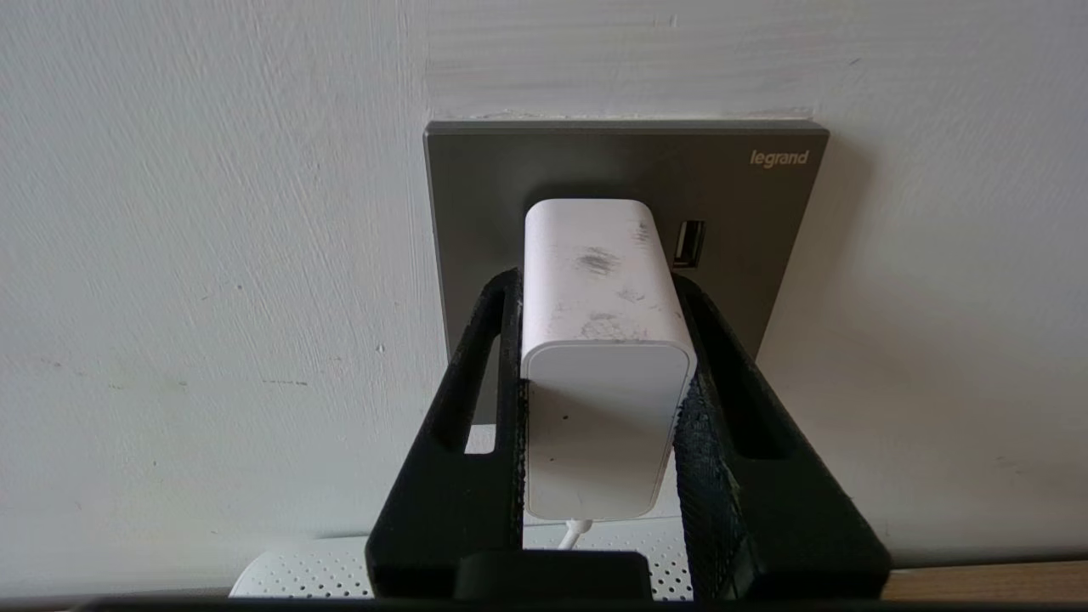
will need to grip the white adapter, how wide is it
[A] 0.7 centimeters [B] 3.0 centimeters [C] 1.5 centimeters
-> B
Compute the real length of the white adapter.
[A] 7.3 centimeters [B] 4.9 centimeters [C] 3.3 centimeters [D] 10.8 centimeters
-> A
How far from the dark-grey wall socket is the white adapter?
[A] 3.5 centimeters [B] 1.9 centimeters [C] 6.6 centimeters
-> A
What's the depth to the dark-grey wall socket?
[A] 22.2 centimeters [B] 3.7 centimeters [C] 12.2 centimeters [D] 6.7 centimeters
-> C
